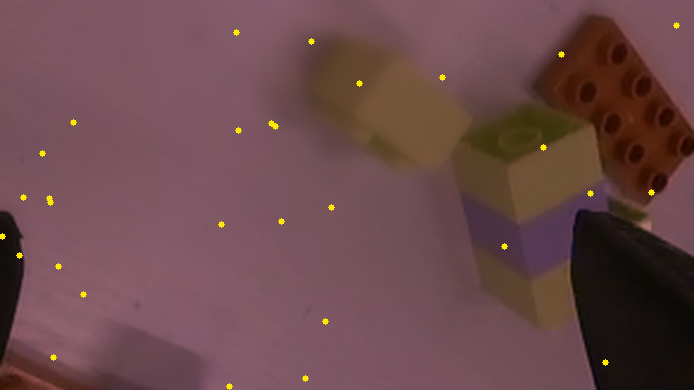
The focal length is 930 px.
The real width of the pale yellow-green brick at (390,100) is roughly 2.4 cm.
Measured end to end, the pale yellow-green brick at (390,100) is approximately 4.5 cm.
